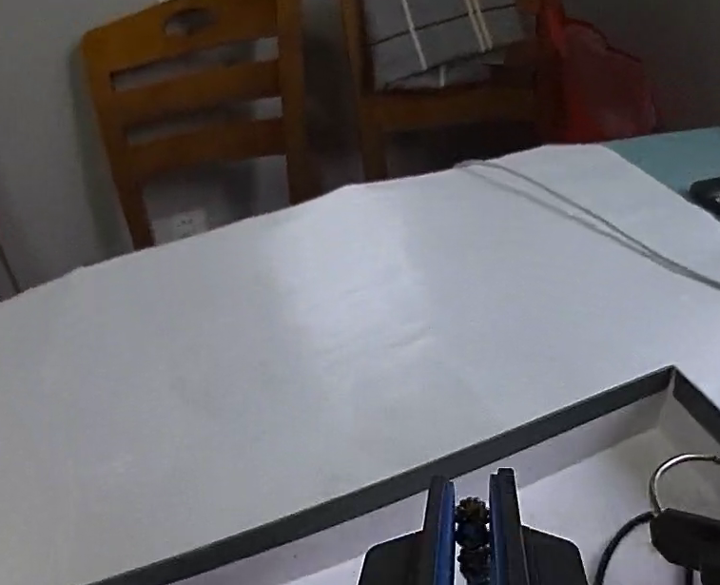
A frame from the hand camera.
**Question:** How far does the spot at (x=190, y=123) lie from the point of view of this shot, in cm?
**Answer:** It's 108.9cm away.

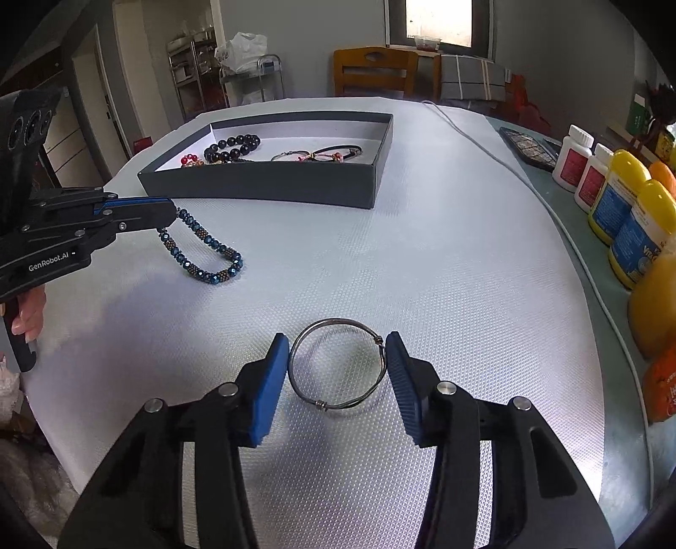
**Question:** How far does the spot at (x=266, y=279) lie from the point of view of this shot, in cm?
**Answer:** It's 16.9cm away.

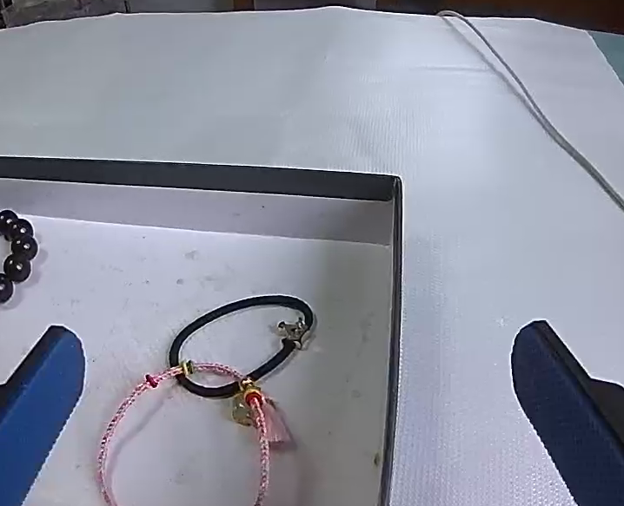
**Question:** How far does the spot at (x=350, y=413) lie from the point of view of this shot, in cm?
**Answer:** It's 19.6cm away.

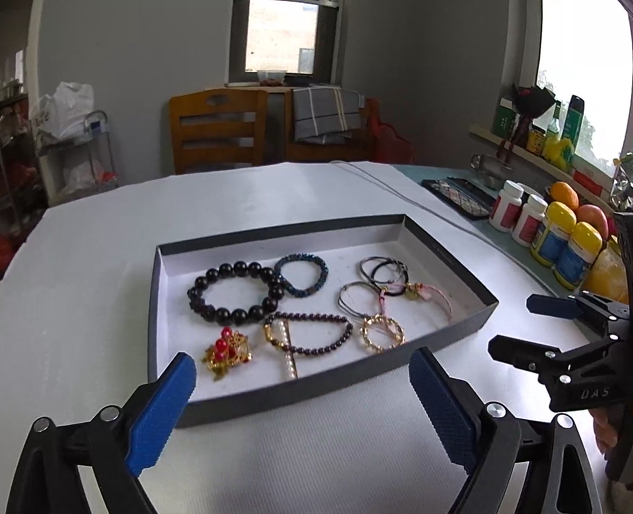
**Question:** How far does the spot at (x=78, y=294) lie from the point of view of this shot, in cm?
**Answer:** It's 22.8cm away.

